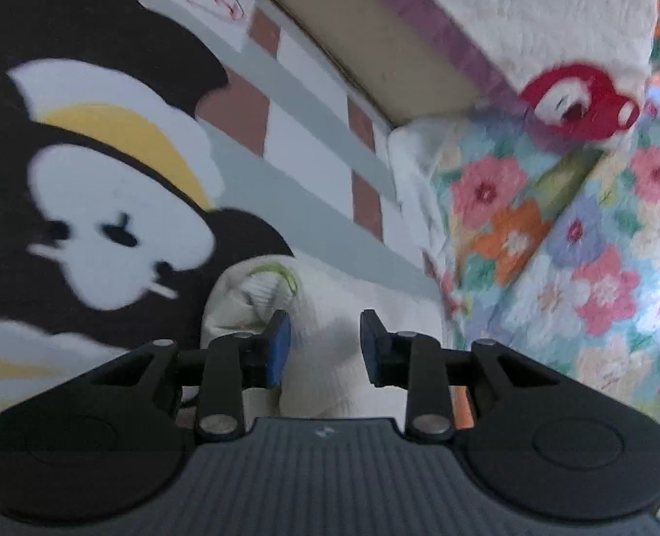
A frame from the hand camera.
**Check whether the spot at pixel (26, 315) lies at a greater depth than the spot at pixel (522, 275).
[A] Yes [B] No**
[B]

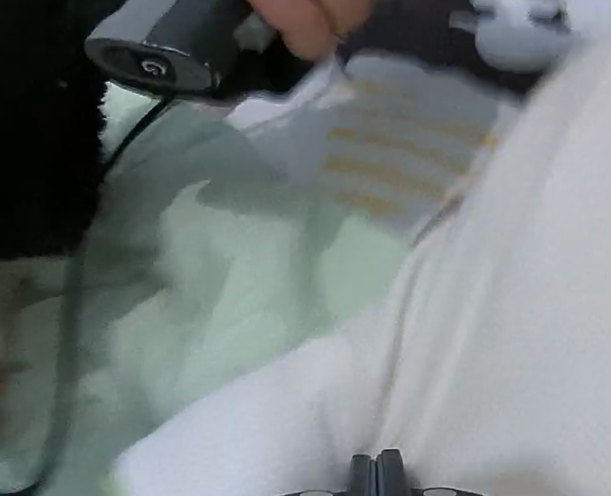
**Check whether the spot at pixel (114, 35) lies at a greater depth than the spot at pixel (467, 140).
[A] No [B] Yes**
[A]

